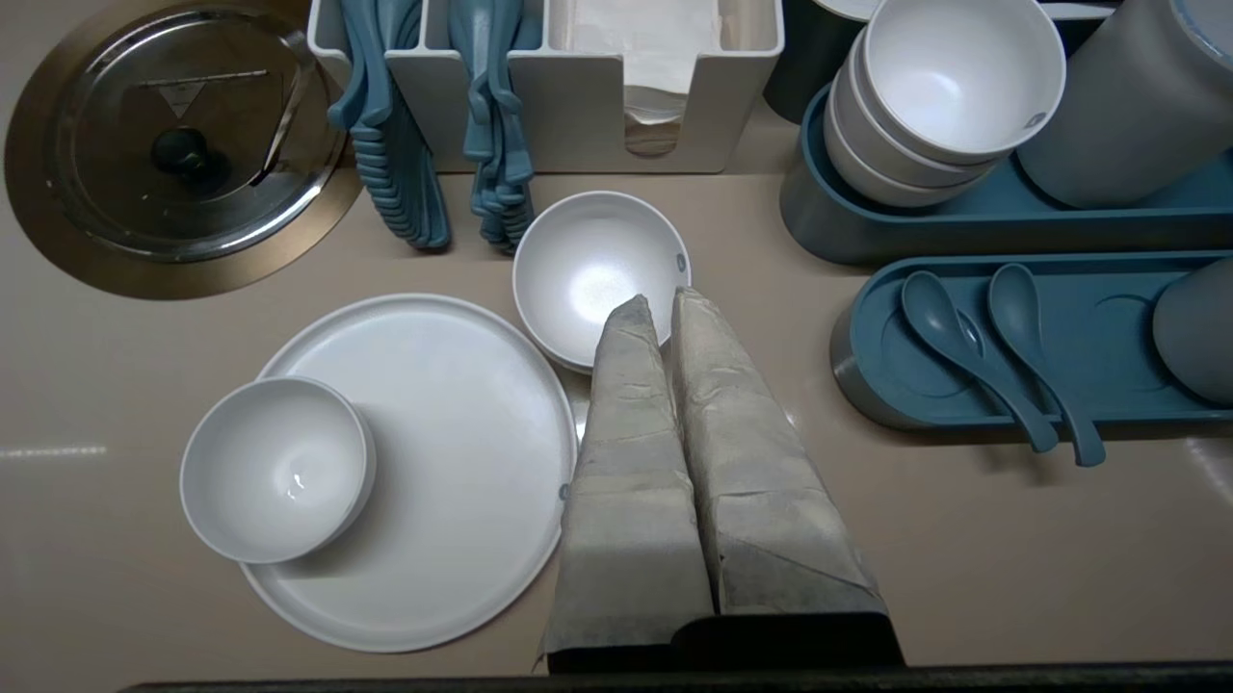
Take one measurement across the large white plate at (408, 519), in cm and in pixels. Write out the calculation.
True size: about 25.0 cm
Endpoints: (396, 650), (429, 295)
Size in pixels = sqrt((429 - 396)^2 + (650 - 295)^2) = 357 px
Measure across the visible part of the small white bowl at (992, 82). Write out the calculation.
True size: about 10.7 cm
Endpoints: (868, 82), (1063, 82)
Size in pixels = 1063 - 868 = 195 px
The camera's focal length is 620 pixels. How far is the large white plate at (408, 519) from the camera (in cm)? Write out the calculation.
Distance = focal length * true size / size in pixels = 620 * 25.0 / 357 = 43.4 cm
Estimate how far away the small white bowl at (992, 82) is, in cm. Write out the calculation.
Distance = focal length * true size / size in pixels = 620 * 10.7 / 195 = 34.0 cm
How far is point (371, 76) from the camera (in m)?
0.37
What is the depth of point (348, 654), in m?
0.42
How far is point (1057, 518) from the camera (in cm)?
44.7
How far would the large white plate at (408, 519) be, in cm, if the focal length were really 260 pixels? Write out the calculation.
Distance = focal length * true size / size in pixels = 260 * 25.0 / 357 = 18.2 cm
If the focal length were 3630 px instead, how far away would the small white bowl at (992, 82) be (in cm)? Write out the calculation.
Distance = focal length * true size / size in pixels = 3630 * 10.7 / 195 = 199.2 cm
